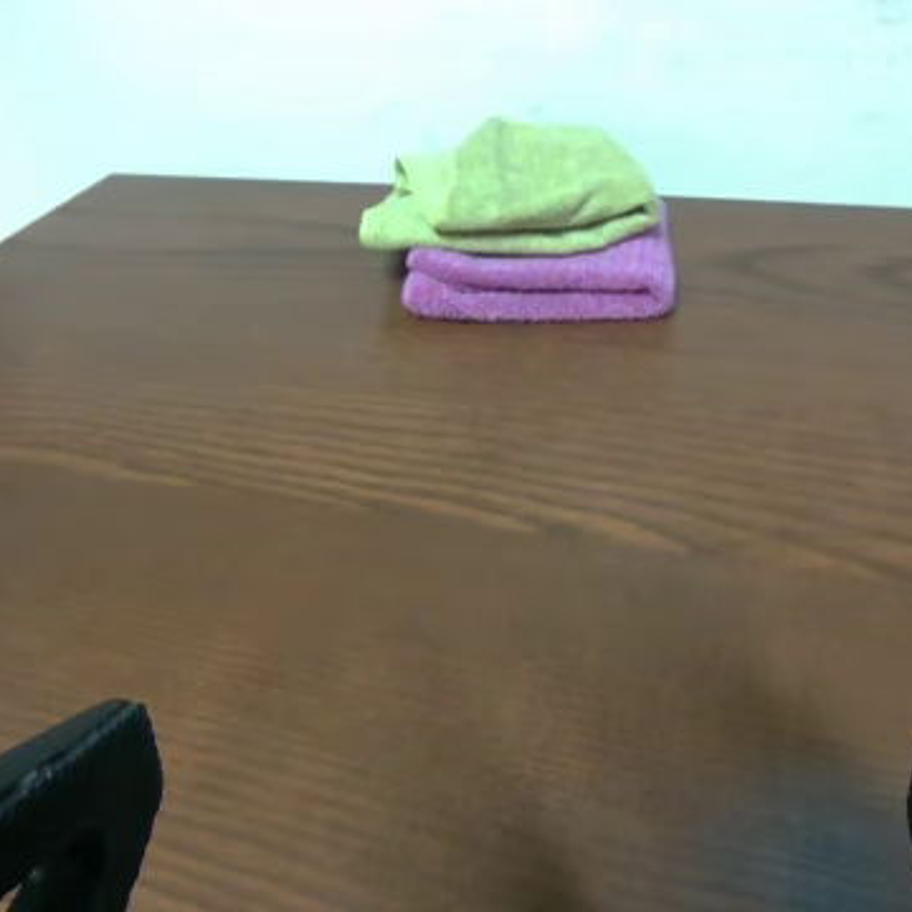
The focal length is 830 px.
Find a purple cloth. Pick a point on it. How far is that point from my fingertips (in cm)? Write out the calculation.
Where the fingertips would meet: at (518, 748), depth: about 9.5 cm
Purple cloth: at (609, 282), depth: about 44.1 cm
Forward = object depth - fingertip depth = 44.1 - 9.5 = 34.6 cm
Right of the fingertips: about 4.5 cm
Down from the fingertips: about -12.7 cm
Straight-line distance = sqrt(forward^2 + right^2 + down^2) = sqrt(34.6^2 + 4.5^2 + (-12.7)^2) = 37.1 cm
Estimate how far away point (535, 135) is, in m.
0.52
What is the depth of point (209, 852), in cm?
23.9
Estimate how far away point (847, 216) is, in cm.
54.3
